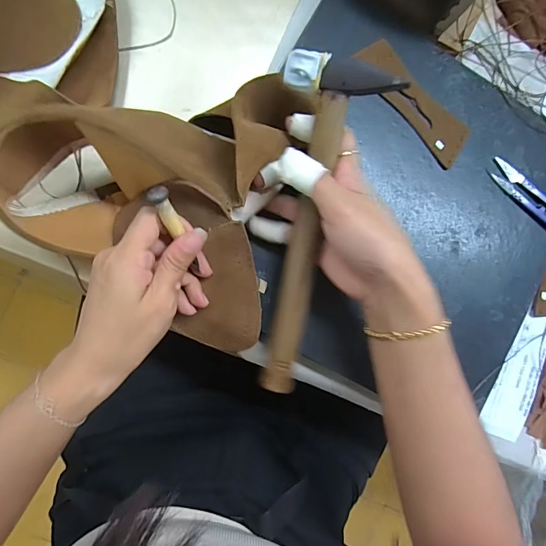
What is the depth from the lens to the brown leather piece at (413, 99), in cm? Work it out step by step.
Edge pixels: (368, 45), (459, 153)
Physical span across the line of sight: about 12.7 cm
Span in pixels = sqrt((459 - 368)^2 + (153 - 45)^2) = 141 px
Focal length: about 370 px
Depth = focal length * physical span / span in pixels = 370 * 12.7 / 141 = 33.3 cm
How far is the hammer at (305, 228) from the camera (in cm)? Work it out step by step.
Edge pixels: (379, 69), (260, 384)
Physical span across the line of sight: about 25.0 cm
Span in pixels = sqrt((379 - 260)^2 + (384 - 69)^2) = 337 px
Depth = focal length * physical span / span in pixels = 370 * 25.0 / 337 = 27.4 cm
